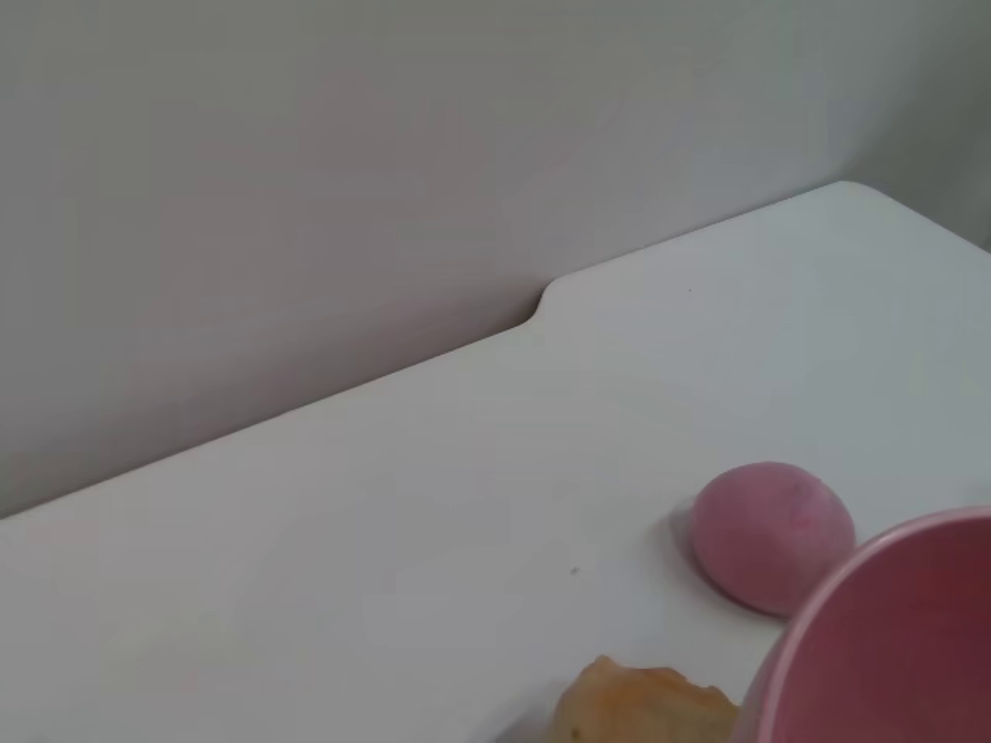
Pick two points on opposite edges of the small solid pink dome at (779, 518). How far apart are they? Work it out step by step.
Actual size ~ 5.9 cm
Opposite edges: (716, 583), (817, 480)
Size in pixels = sqrt((817 - 716)**2 + (583 - 480)**2) = 144 px
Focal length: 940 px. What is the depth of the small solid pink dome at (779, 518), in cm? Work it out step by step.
Distance from the camera = focal length * actual size / size in pixels = 940 * 5.9 / 144 = 38.5 cm
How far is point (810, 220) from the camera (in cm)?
70.9
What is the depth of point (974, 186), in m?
1.093
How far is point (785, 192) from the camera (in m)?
0.728
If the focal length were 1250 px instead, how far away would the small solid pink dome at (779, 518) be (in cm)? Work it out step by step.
Distance from the camera = focal length * actual size / size in pixels = 1250 * 5.9 / 144 = 51.2 cm
